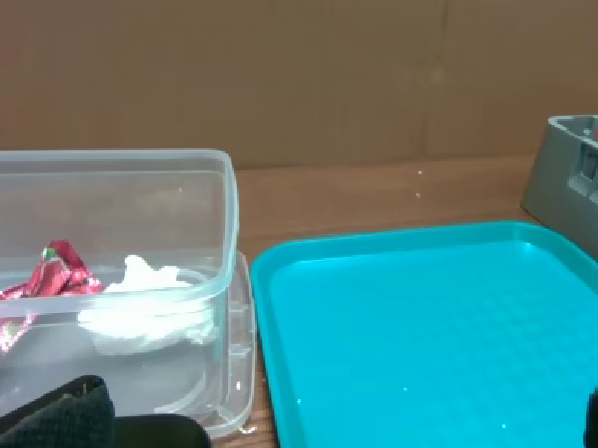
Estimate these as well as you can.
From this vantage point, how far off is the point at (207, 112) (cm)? 59.0 cm
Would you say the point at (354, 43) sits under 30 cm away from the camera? no
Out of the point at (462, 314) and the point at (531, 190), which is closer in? the point at (462, 314)
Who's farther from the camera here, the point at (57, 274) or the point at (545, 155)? the point at (545, 155)
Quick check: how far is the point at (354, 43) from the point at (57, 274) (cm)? 40.0 cm
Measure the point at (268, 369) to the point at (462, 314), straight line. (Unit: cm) 16.2 cm
